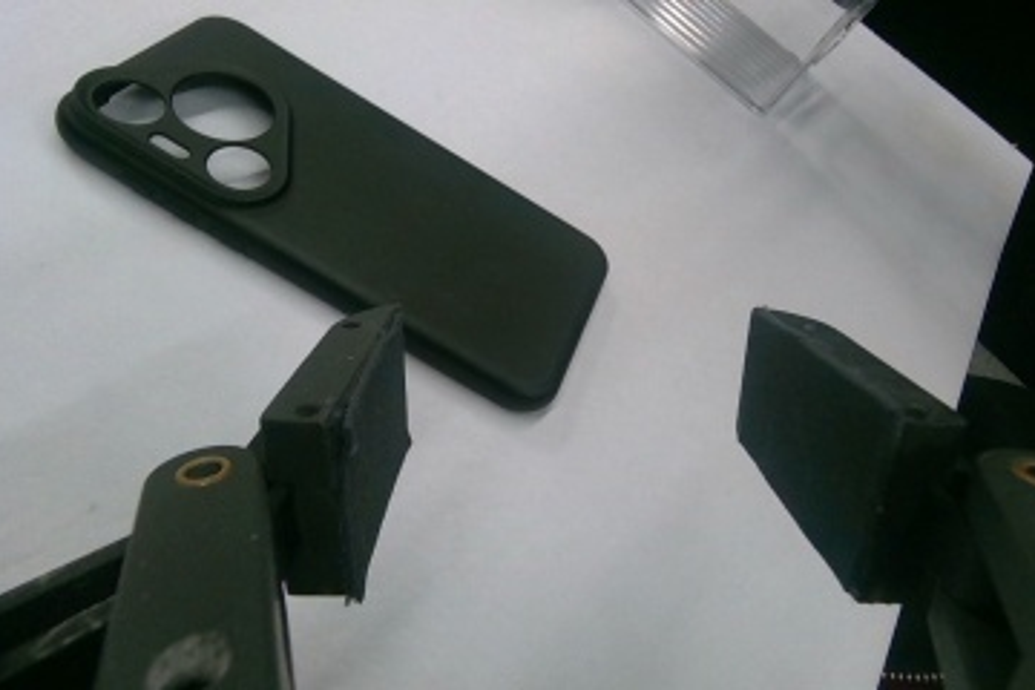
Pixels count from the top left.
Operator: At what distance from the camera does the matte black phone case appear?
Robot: around 8 in
